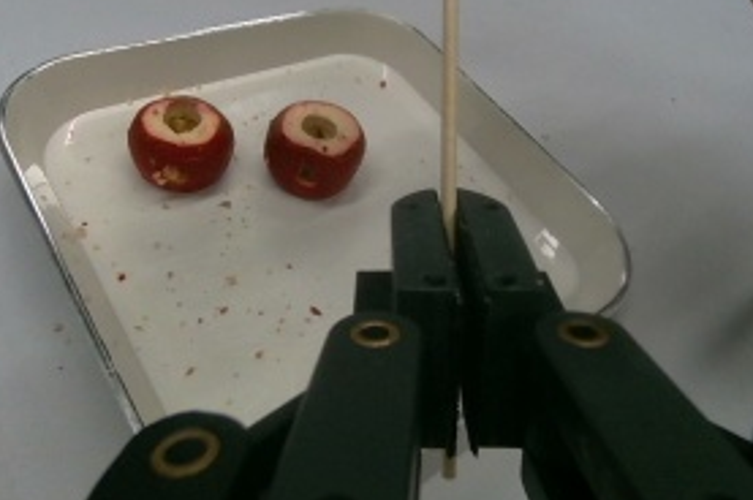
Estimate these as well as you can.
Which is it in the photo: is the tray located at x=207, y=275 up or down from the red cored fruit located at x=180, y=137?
Down.
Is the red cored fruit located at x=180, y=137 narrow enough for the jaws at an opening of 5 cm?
Yes.
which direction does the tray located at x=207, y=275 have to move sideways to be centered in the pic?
Right.
